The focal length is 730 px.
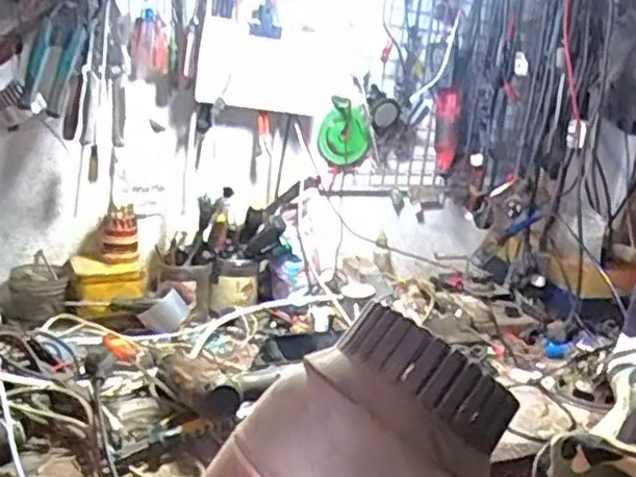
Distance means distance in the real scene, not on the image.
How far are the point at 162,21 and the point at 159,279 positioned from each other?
38.0cm

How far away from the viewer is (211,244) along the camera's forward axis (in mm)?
1120

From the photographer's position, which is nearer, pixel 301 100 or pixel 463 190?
pixel 301 100

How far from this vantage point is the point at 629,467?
1.050 ft

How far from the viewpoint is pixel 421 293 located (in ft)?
3.82

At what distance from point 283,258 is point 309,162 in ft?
0.57

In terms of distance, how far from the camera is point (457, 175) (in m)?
1.34

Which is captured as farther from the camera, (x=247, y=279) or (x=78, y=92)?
(x=247, y=279)

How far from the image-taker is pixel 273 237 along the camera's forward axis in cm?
114.8

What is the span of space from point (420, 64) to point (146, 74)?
46.5 cm

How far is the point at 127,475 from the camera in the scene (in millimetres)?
725

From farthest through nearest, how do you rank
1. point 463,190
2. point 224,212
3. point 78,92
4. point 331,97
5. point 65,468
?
point 463,190 > point 331,97 > point 224,212 > point 78,92 > point 65,468

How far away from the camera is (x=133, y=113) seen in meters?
1.06

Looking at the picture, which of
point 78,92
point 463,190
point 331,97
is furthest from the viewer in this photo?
point 463,190

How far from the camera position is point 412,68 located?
4.099 feet

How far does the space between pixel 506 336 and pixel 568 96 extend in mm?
409

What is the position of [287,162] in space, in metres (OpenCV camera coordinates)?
(-0.049, -0.124, 1.197)

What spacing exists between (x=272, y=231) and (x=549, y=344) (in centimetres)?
47.5

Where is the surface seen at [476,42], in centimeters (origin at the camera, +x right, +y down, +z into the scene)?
(27.7, -34.4, 125.9)

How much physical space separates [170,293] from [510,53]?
2.314ft

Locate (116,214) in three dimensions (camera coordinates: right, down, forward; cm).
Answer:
(-29.6, -3.6, 108.8)

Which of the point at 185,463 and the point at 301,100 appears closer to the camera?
the point at 185,463

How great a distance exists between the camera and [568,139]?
1200mm
